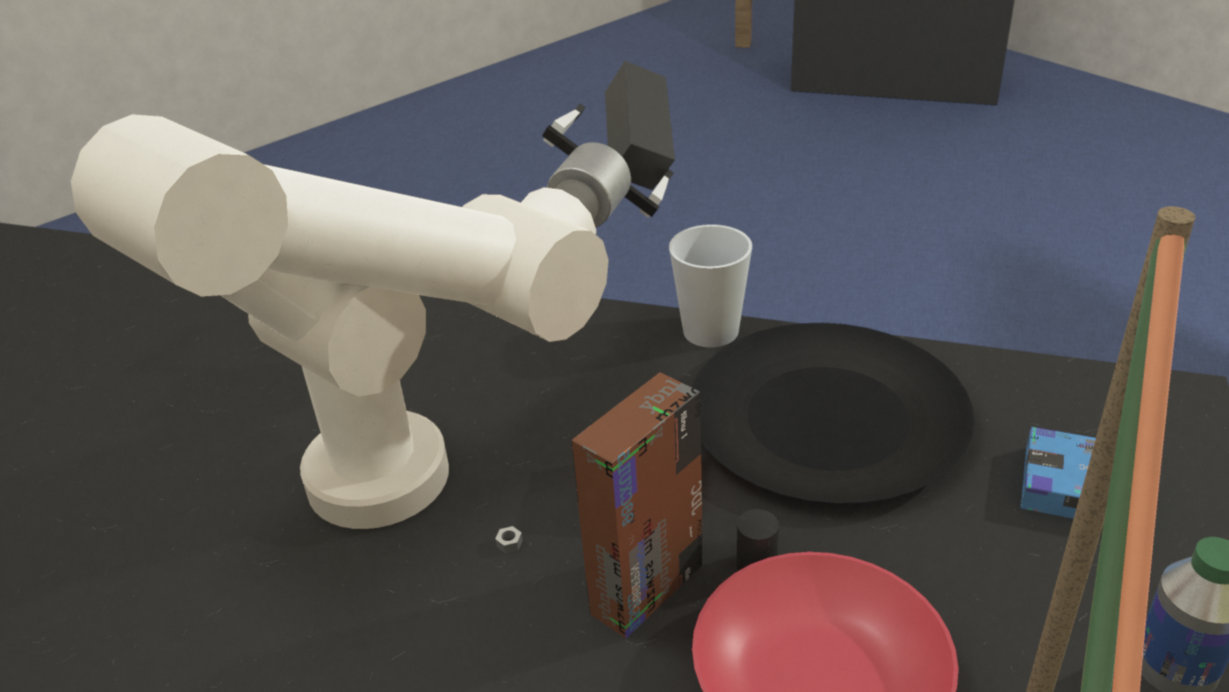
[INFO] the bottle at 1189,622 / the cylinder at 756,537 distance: 30.1 cm
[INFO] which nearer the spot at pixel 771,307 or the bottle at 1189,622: the bottle at 1189,622
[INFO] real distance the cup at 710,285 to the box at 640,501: 35.0 cm
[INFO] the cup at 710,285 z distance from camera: 106.7 cm
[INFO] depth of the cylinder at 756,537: 84.4 cm
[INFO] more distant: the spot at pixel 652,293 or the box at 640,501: the spot at pixel 652,293
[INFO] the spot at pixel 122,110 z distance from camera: 329.3 cm
